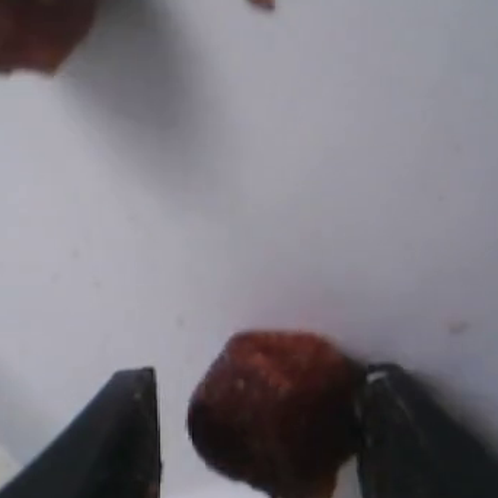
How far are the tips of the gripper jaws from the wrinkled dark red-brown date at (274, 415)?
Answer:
0.3 cm
